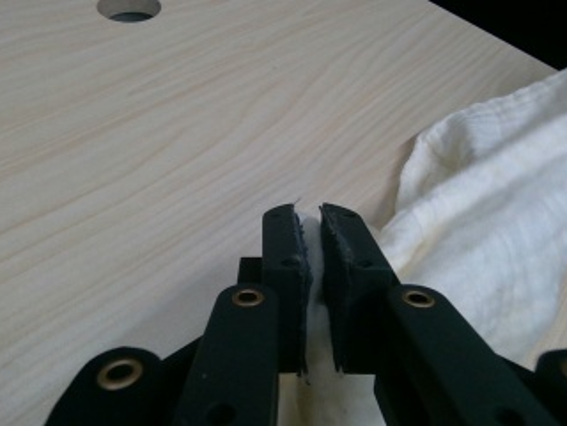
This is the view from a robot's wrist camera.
Comparing how far the spot at 298,78 and the spot at 82,220 are from the camera, the nearer is the spot at 82,220.
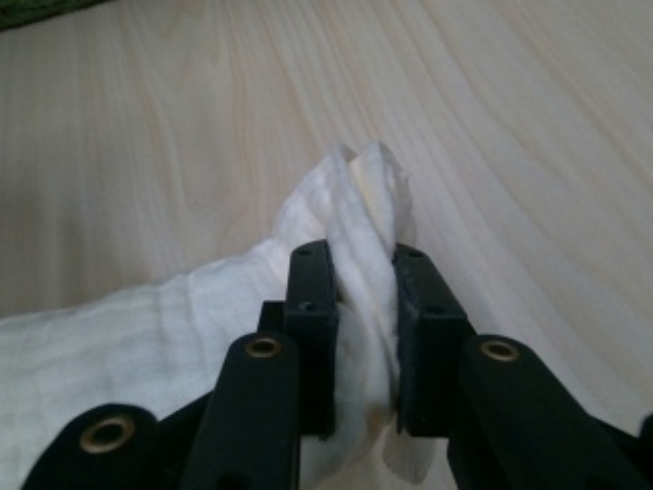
Comparing how far the spot at 370,182 and the spot at 176,47 are from the camera, the nearer is the spot at 370,182.
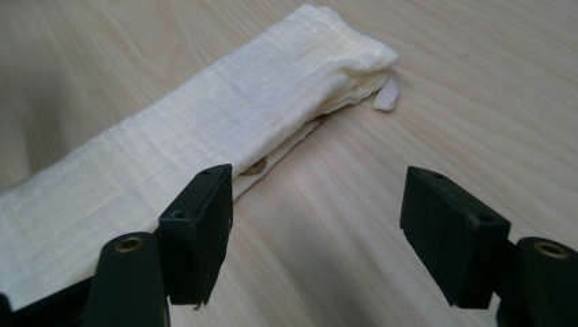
Comparing how far the spot at 535,252 and the spot at 319,53 are from the camera, the nearer is the spot at 535,252.
